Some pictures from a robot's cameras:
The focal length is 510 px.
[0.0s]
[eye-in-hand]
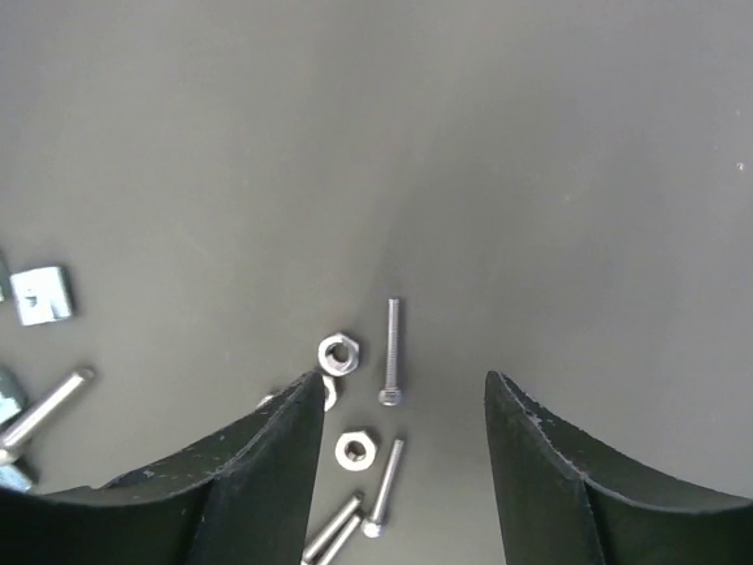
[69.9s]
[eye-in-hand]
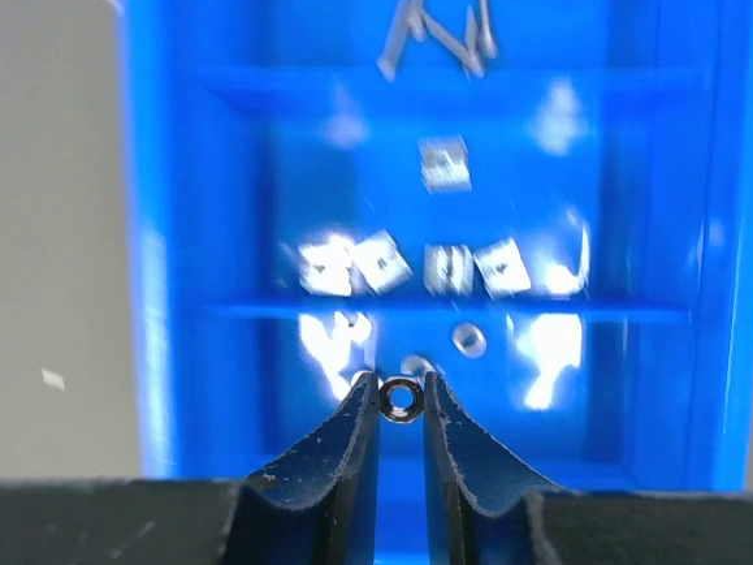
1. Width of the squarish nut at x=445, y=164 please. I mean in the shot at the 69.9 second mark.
2.1 centimeters
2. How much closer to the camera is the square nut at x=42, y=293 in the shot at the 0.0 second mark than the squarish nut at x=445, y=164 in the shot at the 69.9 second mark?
5.2 centimeters
